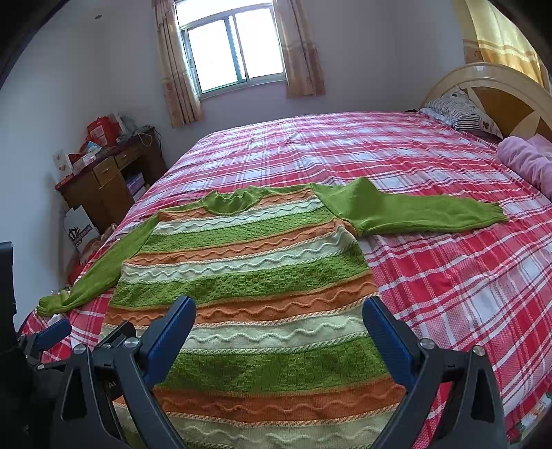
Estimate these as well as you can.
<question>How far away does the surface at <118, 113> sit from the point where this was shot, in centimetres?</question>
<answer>I'd estimate 151.4 centimetres.</answer>
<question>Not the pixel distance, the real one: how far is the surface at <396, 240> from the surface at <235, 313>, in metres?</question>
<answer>Estimated: 0.244 metres.</answer>
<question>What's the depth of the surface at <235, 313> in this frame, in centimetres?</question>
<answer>23.1 centimetres, roughly.</answer>
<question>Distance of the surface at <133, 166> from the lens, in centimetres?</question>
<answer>That's 171.3 centimetres.</answer>
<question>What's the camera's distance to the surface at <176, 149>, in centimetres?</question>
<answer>Approximately 206.1 centimetres.</answer>
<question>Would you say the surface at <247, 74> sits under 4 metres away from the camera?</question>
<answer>yes</answer>
